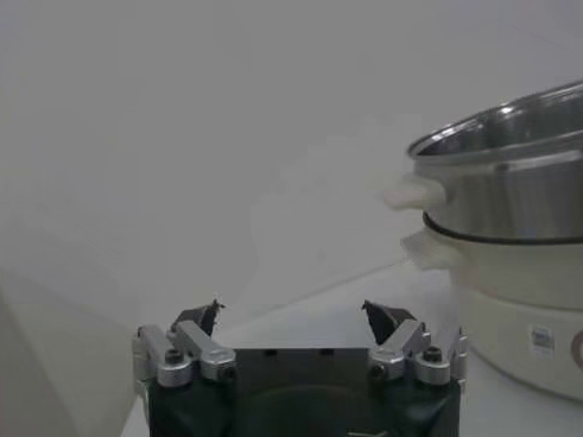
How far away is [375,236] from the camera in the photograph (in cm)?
67.3

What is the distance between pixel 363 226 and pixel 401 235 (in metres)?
0.069

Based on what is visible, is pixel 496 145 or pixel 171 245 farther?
pixel 171 245

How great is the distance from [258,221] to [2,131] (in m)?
0.417

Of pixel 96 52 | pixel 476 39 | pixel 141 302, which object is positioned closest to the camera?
pixel 96 52

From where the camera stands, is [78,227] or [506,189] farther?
[78,227]

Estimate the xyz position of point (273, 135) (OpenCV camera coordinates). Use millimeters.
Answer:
(-29, -129, 614)

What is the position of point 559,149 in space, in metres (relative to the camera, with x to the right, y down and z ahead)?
(0.165, -0.043, 0.247)

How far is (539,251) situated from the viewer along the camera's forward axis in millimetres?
275

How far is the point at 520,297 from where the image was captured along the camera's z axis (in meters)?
0.308

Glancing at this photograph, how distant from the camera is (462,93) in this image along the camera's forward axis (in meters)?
0.626

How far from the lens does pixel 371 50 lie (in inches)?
23.47

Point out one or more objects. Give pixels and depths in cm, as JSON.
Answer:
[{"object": "steamer", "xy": [543, 178], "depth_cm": 25.8}]

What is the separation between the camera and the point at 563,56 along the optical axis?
626 millimetres

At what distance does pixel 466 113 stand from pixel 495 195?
403 mm

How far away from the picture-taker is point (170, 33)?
56.2cm

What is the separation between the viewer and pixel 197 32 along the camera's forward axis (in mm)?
566

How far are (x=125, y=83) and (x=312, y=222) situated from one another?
1.192ft
